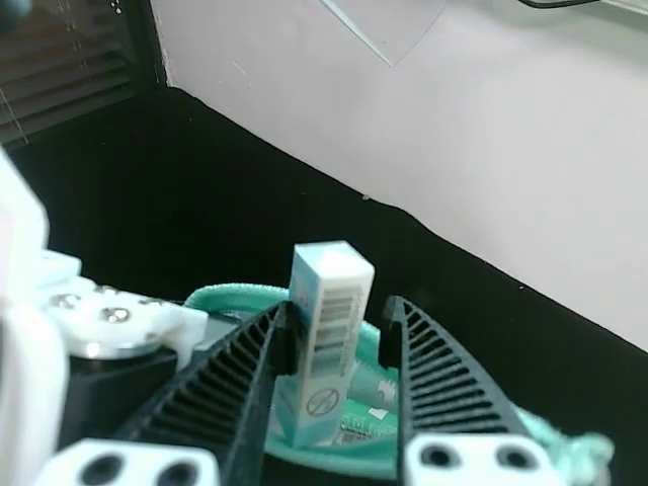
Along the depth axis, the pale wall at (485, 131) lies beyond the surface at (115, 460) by 32 centimetres.
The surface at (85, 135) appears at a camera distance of 63 centimetres.
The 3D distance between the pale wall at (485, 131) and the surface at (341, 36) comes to 16 centimetres.
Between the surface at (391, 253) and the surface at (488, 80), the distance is 19 centimetres.
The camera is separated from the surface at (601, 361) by 38 centimetres.
